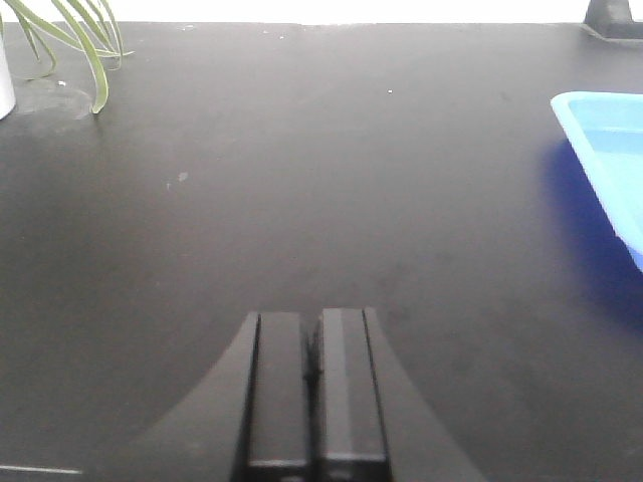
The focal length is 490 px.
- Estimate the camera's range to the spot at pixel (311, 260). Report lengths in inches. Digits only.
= 13.3
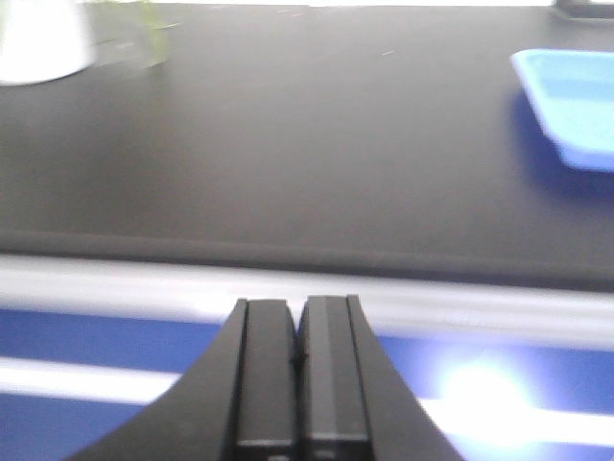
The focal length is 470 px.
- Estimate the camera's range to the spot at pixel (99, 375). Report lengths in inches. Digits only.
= 19.5
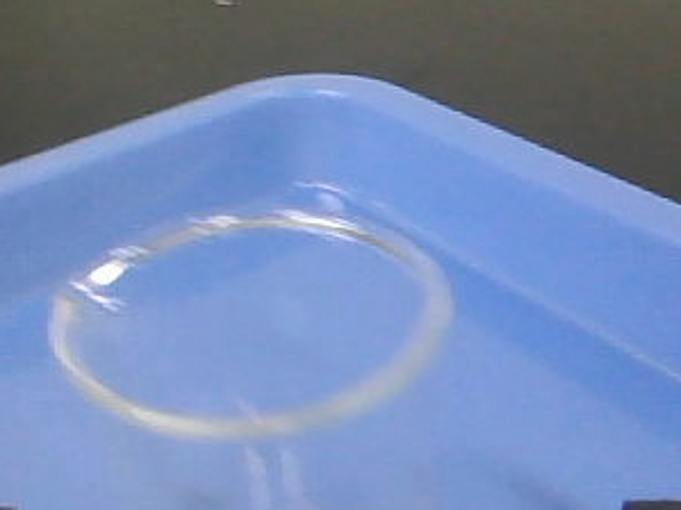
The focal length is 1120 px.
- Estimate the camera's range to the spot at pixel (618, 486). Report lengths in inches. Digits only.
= 9.3
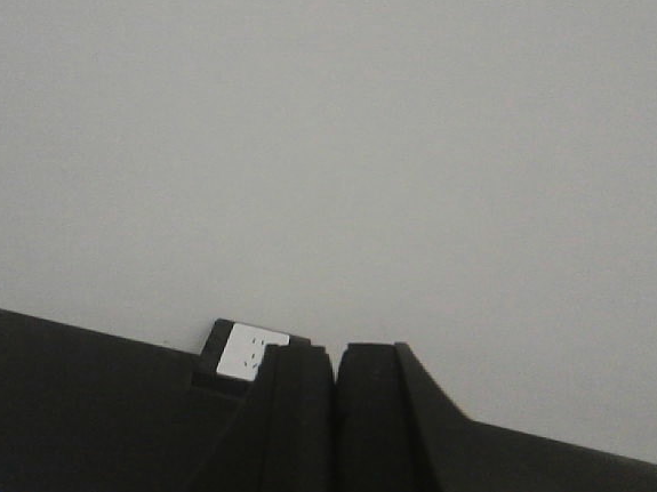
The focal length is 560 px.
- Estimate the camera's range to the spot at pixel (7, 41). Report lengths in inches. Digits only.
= 31.9
